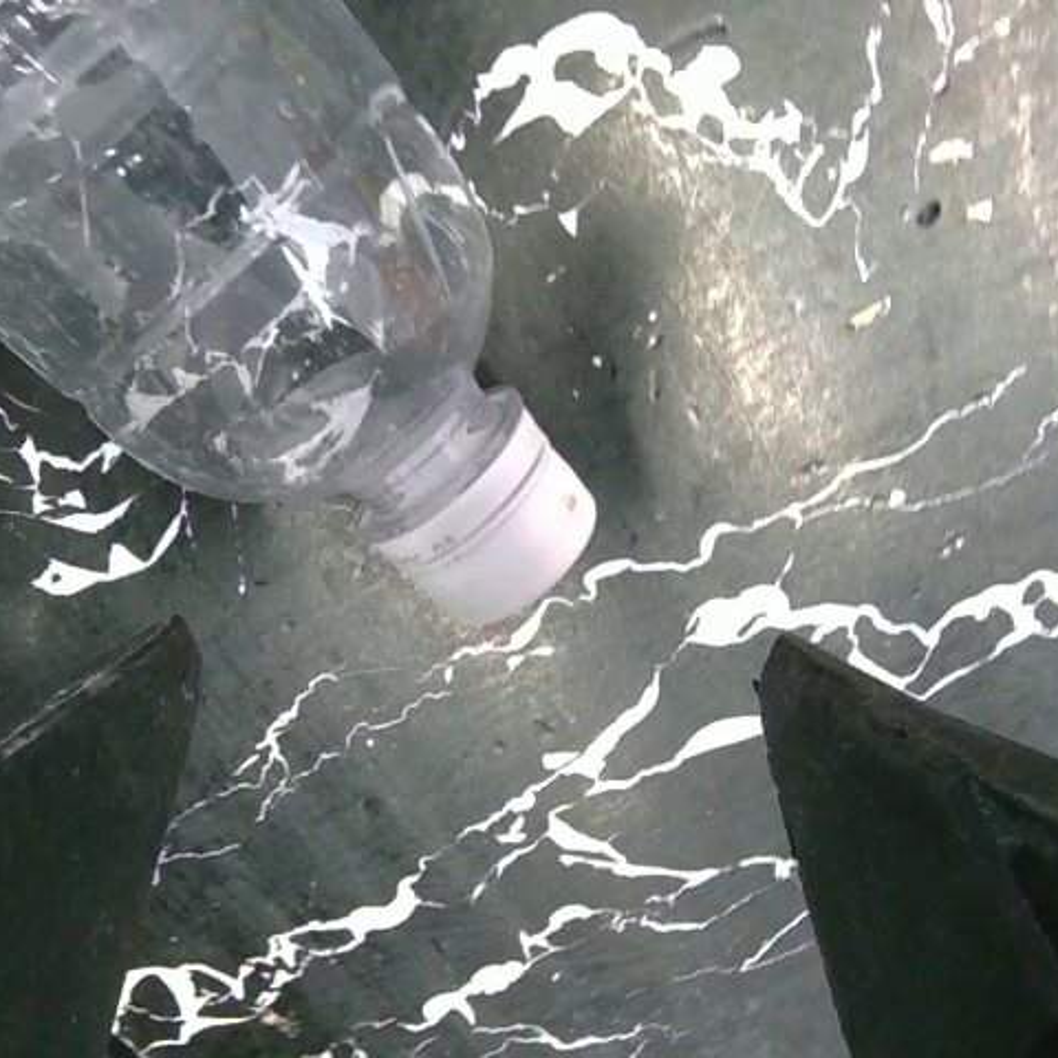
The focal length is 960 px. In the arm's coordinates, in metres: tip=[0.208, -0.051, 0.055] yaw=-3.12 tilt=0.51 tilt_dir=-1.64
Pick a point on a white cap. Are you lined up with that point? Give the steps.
White cap: pixel (503, 532)
Going straight down, the gripper lands at: (468, 559)
Gap right in the picture ≈ 0.004 m
Gap up in the picture ≈ 0.022 m
Picture right, in the arm's axes = (cos(yaw), sin(yaw)) = (cos(-3.12), sin(-3.12)) = (-1.000, -0.022)
Picture up, in the arm's axes = (-sin(yaw), cos(yaw)) = (0.022, -1.000)
Move = gap right * picture right + gap up * picture up = 0.004 * (-1.000, -0.022) + 0.022 * (0.022, -1.000) = (-0.004, -0.022) m
New position = tip + move = (0.208, -0.051) + (-0.004, -0.022) = (0.204, -0.073) m
Length of the move = sqrt((-0.004)^2 + (-0.022)^2) = 0.022 m
Lined up (within 0.02 m)? 0.022 >= 0.02, so no
